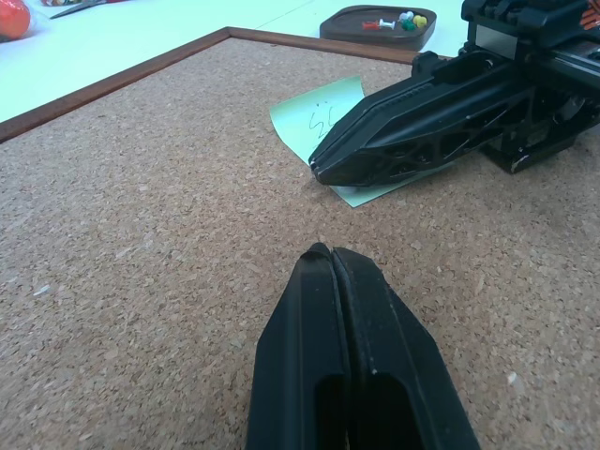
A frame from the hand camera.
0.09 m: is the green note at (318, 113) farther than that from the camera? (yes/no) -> yes
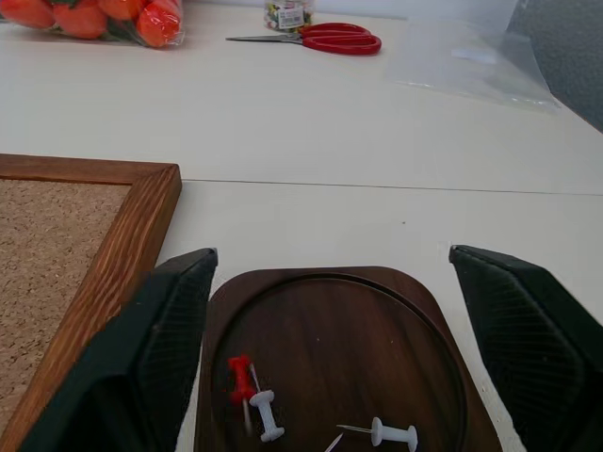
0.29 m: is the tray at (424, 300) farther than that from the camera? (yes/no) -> no
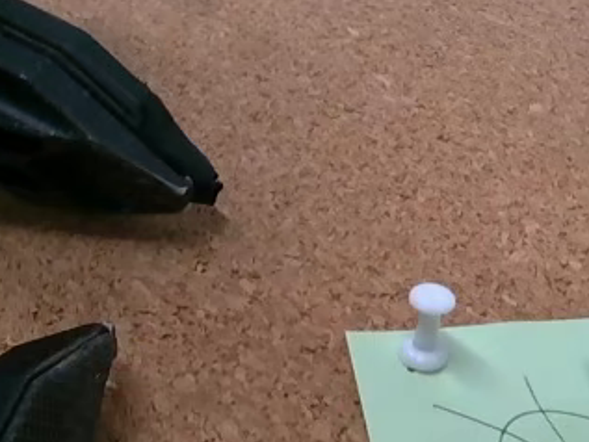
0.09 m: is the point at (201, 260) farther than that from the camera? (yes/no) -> yes
